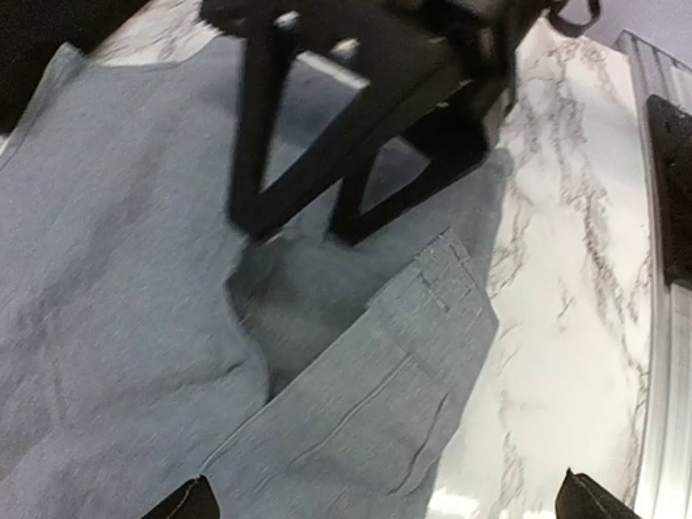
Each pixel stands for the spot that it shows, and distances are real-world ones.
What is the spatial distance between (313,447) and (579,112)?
303 mm

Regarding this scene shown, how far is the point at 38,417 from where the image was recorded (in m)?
0.175

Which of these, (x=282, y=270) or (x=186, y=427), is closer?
(x=186, y=427)

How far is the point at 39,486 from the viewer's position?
0.162m

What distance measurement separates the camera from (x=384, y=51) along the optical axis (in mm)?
96

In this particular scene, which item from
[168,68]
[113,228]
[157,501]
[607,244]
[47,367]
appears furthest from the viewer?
[168,68]

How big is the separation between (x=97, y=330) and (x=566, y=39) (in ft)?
1.424

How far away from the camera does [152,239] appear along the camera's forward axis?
0.218 meters

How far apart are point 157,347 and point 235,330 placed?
3.9cm

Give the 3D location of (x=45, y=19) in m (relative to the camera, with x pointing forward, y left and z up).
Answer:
(0.271, 0.250, 0.197)

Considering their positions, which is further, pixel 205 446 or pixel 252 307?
pixel 252 307

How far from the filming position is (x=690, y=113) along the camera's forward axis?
1.078 ft

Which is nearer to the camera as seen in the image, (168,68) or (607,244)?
(607,244)

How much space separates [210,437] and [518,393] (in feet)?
0.492

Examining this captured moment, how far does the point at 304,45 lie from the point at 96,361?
6.85 inches

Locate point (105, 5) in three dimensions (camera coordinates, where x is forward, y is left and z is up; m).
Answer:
(0.286, 0.200, 0.207)

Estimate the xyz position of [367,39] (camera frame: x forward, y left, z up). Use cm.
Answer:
(9.7, -0.4, 5.3)

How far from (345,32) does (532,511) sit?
0.215 meters

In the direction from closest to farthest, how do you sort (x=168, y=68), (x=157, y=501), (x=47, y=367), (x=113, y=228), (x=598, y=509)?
(x=598, y=509), (x=157, y=501), (x=47, y=367), (x=113, y=228), (x=168, y=68)

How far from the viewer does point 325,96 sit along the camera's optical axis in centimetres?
26.2

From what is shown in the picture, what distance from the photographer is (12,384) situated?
174 mm

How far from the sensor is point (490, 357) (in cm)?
21.1

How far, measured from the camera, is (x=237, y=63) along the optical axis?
0.837 feet
